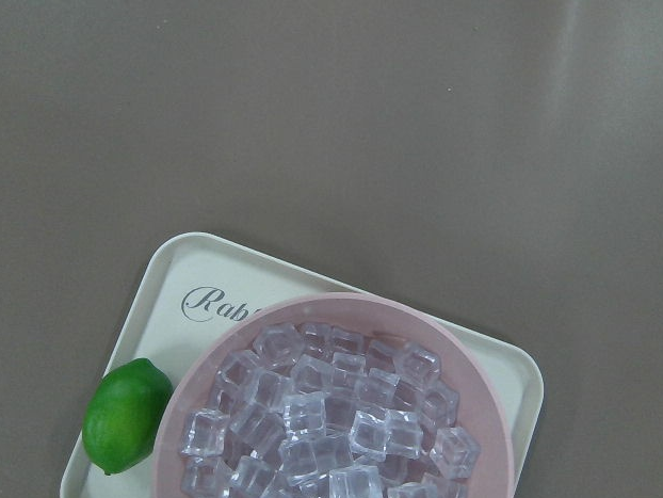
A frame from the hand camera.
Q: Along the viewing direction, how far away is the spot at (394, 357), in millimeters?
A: 325 mm
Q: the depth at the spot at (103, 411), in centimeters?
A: 30.4 cm
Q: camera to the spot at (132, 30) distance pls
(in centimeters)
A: 37.4 cm
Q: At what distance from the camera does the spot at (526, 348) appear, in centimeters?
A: 38.5 cm
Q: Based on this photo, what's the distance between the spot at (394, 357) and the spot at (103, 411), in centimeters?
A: 18.4 cm
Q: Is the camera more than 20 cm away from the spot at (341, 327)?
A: yep
